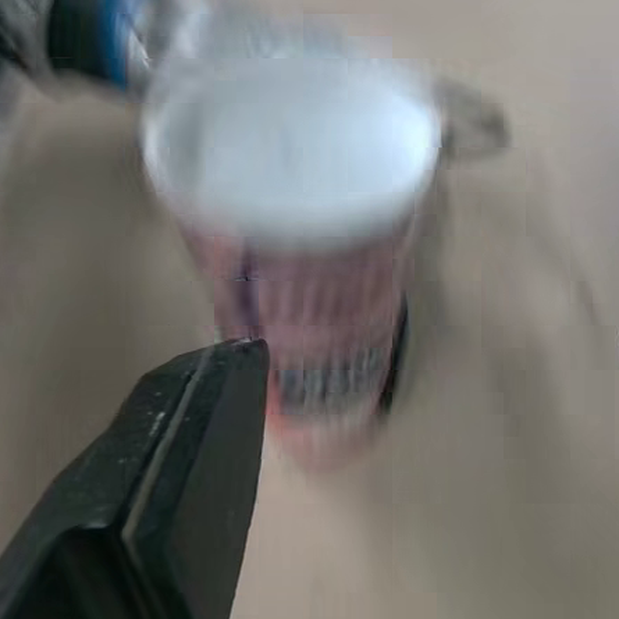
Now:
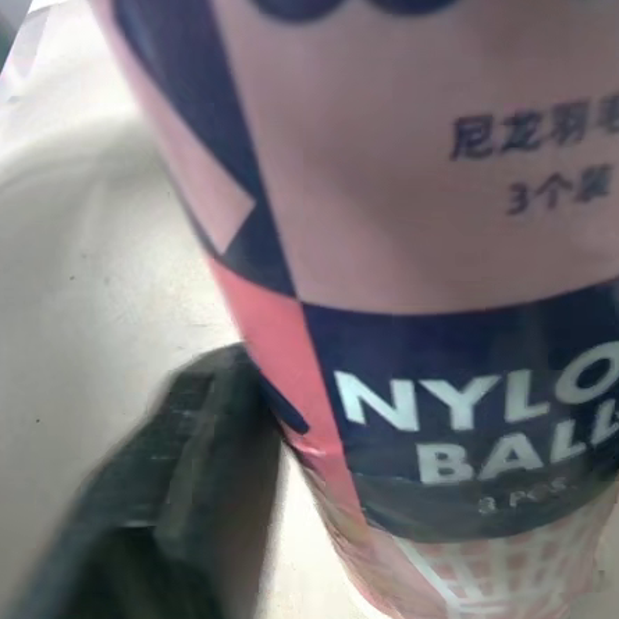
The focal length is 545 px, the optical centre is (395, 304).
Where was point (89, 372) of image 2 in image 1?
[166, 273]
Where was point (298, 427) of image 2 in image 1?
on the gripper
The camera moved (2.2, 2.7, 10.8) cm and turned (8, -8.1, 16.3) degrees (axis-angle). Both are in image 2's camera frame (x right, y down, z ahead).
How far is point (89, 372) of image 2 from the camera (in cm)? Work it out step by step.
Match in image 1: (166, 273)
Lens distortion: small
Without the rotation = (166, 273) rotated by (-8, 8.1, -16.3) degrees = (261, 401)
Shift in x = 261 - 89 = 172 px
Pixels from centre = 261 - 395 = -134 px
Depth = (focal length × move right - pixels from centre × move ahead) / shift = (545 × 2.2 - (-134) × 10.8) / 172 = (1199 - (-1447.2)) / 172 = 2646.2 / 172 = 15.4 cm
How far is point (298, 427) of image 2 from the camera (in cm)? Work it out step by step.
Match in image 1: it moves with the camera, so can't triangulate
Depth ≈ 6.4 cm
